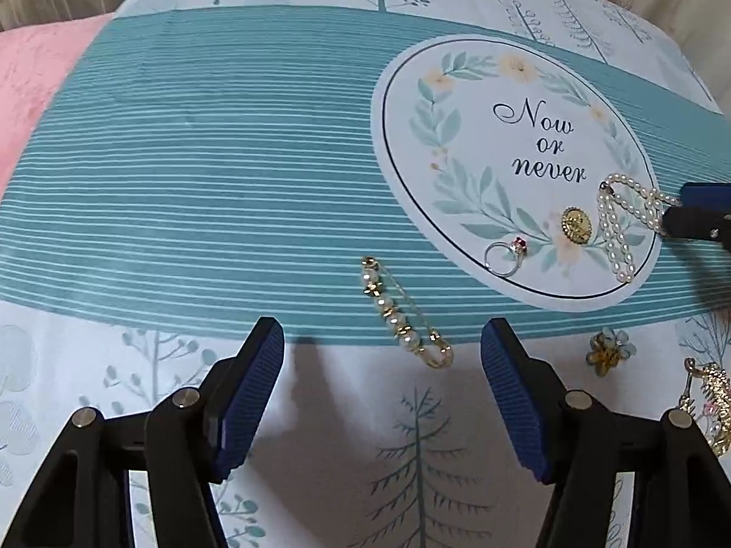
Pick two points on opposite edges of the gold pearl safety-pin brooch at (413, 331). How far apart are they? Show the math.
Physical span ≈ 5.3 cm
Edges: (361, 266), (443, 367)
Span in pixels = √((443 − 361)² + (367 − 266)²) = 130 px
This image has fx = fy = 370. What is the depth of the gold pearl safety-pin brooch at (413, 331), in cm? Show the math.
Depth = focal length × physical span / span in pixels = 370 × 5.3 / 130 = 15.1 cm
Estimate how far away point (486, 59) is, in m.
0.23
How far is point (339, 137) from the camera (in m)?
0.18
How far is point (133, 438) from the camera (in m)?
0.06
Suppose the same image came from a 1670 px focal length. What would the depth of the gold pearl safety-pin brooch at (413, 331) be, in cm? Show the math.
Depth = focal length × physical span / span in pixels = 1670 × 5.3 / 130 = 68.1 cm
